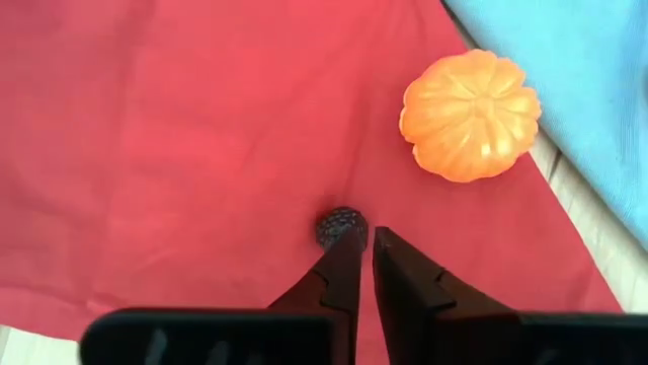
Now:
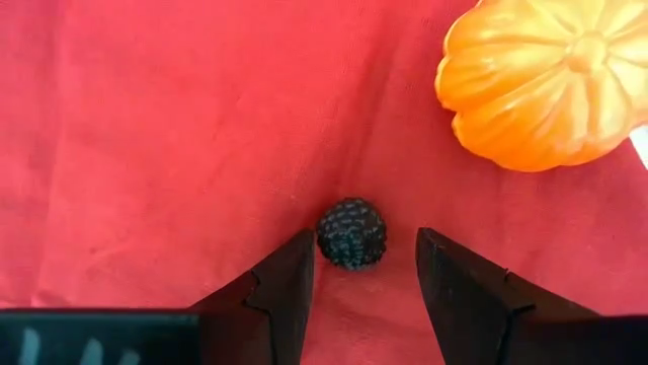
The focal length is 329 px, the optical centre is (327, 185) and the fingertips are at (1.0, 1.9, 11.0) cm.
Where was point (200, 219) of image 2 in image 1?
[233, 226]
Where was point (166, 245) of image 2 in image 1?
[204, 248]
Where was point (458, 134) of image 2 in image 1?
[416, 158]
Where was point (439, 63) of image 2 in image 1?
[401, 111]
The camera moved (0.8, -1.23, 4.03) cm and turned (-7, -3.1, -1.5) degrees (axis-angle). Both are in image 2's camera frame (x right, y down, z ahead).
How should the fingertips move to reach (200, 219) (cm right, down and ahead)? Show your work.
Same point in image 1: (233, 226)
Lens distortion: small
With the camera's turn undone = (233, 226) rotated by (7, 3.1, 1.5) degrees = (252, 183)
Shift in x = 252 - 200 = 52 px
Pixels from centre = 252 - 327 = -75 px
Depth = (focal length * move right - pixels from centre * move ahead) / shift = (329 * 0.8 - (-75) * 4.03) / 52 = (263.2 - (-302.25)) / 52 = 565.45 / 52 = 10.9 cm
Right of the camera = (x - centre x) * depth / focal length = (200 - 327) * 10.9 / 329 = -4.2 cm
Down from the camera = (y - centre y) * depth / focal length = (219 - 185) * 10.9 / 329 = 1.1 cm
From the fingertips = (right, down, depth) - fingertips = (-4.2, 1.1, 10.9) - (1.0, 1.9, 11.0) = (-5.2, -0.8, -0.1) cm
If I closed now, would that point be between the fingertips? no
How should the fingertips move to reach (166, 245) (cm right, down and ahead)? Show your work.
Same point in image 1: (204, 248)
Lens distortion: small
With the camera's turn undone = (204, 248) rotated by (7, 3.1, 1.5) degrees = (225, 203)
Shift in x = 225 - 166 = 59 px
Pixels from centre = 225 - 327 = -102 px
Depth = (focal length * move right - pixels from centre * move ahead) / shift = (329 * 0.8 - (-102) * 4.03) / 59 = (263.2 - (-411.06)) / 59 = 674.26 / 59 = 11.4 cm
Right of the camera = (x - centre x) * depth / focal length = (166 - 327) * 11.4 / 329 = -5.6 cm
Down from the camera = (y - centre y) * depth / focal length = (245 - 185) * 11.4 / 329 = 2.1 cm
From the fingertips = (right, down, depth) - fingertips = (-5.6, 2.1, 11.4) - (1.0, 1.9, 11.0) = (-6.6, 0.2, 0.4) cm
If I closed now, would that point be between the fingertips? no
